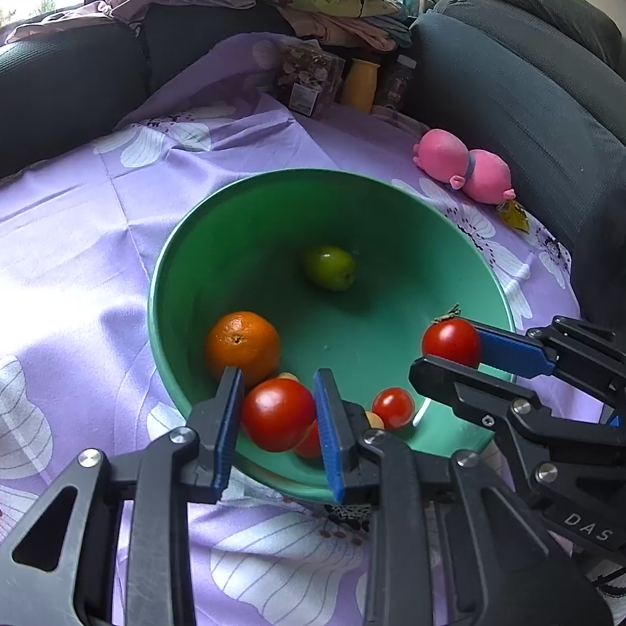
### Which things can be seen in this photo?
There are black grippers with blue pads, a green bowl, red tomatoes, an orange, a green fruit, a pink plush toy and a purple floral cloth.

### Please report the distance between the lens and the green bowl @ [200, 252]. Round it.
About 18 cm.

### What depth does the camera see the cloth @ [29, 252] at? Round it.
About 22 cm.

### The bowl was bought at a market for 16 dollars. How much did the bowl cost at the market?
16 dollars

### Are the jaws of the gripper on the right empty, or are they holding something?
Holding something

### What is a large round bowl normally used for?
Holding or mixing food

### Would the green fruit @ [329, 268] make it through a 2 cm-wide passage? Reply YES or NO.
NO.

